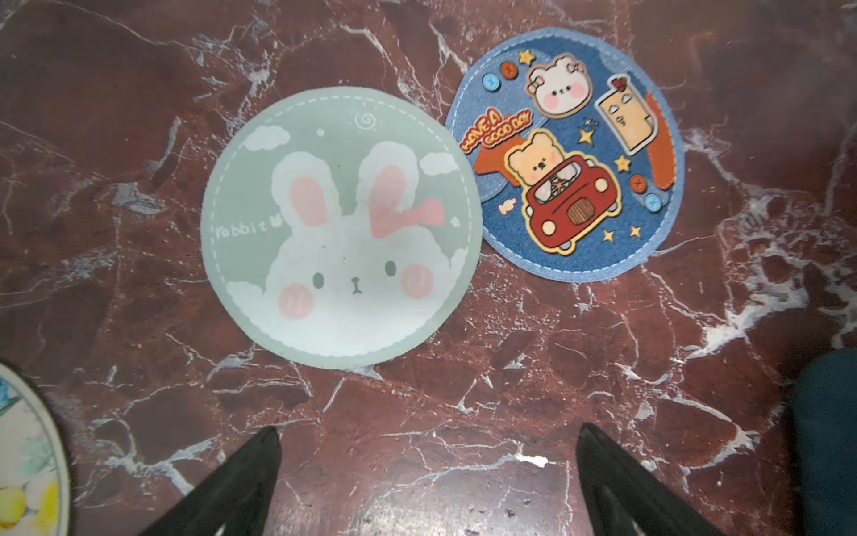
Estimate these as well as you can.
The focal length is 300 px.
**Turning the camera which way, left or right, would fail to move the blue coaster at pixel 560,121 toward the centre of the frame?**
Left

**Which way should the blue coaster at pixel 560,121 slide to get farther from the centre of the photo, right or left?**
Right

